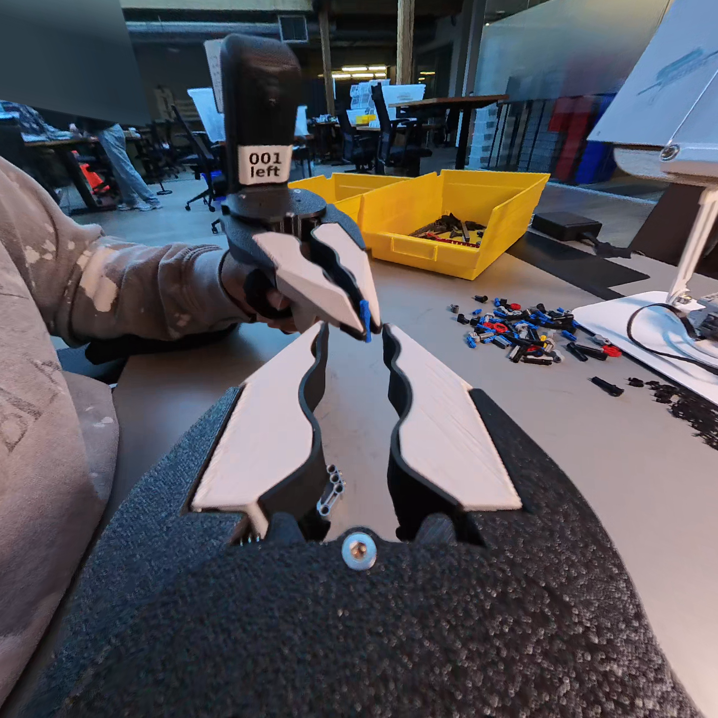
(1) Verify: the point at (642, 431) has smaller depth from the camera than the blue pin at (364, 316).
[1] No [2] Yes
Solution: 1
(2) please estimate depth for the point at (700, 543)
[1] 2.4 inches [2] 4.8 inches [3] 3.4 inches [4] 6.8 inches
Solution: 4
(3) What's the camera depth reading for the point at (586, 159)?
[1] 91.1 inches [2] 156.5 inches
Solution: 2
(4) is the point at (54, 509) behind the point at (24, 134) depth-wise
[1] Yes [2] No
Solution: 2
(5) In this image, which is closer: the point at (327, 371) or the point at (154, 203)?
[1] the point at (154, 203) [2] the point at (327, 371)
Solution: 2
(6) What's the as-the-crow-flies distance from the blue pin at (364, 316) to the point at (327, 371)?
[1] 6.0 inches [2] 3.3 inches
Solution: 1
